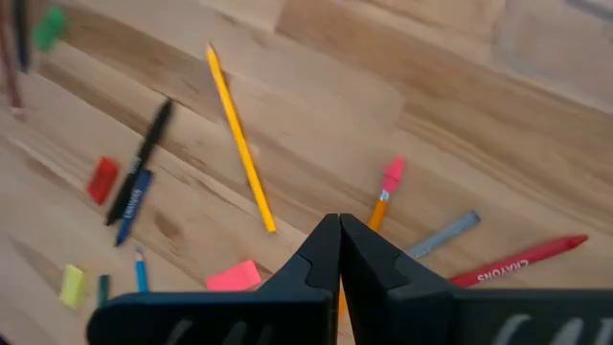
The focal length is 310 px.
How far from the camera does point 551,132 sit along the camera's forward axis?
0.648 feet

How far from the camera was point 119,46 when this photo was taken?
301mm

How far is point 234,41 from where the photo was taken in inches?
10.36

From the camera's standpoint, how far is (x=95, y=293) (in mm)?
328

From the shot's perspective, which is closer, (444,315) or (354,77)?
(444,315)

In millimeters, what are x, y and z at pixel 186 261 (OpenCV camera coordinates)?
(-118, 81, 290)

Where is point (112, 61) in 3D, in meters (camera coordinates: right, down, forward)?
(-0.198, -0.112, 0.305)

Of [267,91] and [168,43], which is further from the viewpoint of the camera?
[168,43]

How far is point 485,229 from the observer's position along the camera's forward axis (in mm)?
212

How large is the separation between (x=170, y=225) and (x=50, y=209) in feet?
0.542

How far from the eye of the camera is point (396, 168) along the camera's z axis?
22.8cm

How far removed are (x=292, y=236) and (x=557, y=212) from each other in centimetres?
18.6

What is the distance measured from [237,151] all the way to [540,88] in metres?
0.226

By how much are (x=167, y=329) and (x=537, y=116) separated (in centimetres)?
23.7

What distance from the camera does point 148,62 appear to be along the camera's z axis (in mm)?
291

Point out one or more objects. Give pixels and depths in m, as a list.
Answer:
- yellow pencil [239,139]: 0.259 m
- grey stick [441,235]: 0.220 m
- red crayon [523,261]: 0.202 m

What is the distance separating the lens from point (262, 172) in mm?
261
